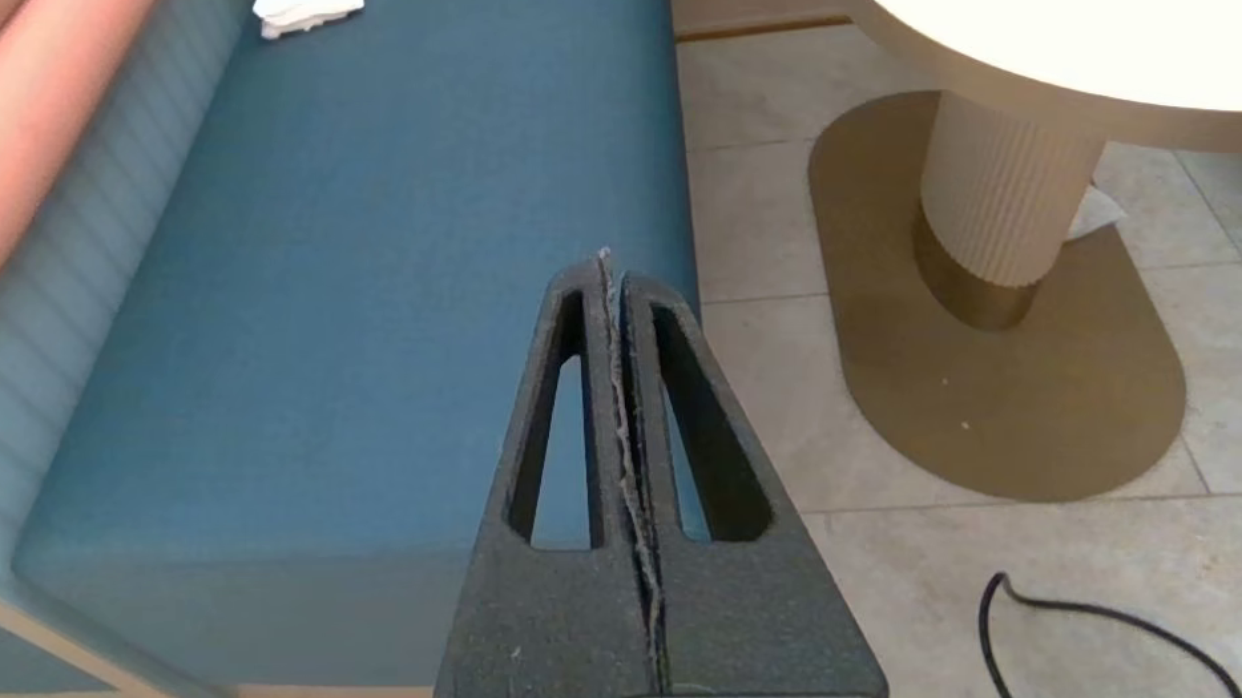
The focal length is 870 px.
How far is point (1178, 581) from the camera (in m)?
0.873
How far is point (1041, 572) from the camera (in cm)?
90.2
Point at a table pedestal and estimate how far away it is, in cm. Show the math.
Pixel: (1012, 363)
Opposite edges: (840, 348), (1124, 249)
Size in pixels = sqrt((1124 - 840)^2 + (348 - 249)^2) = 301 px
Actual size: about 38.9 cm
Depth = focal length * actual size / size in pixels = 870 * 38.9 / 301 = 112.4 cm
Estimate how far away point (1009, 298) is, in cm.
105.8
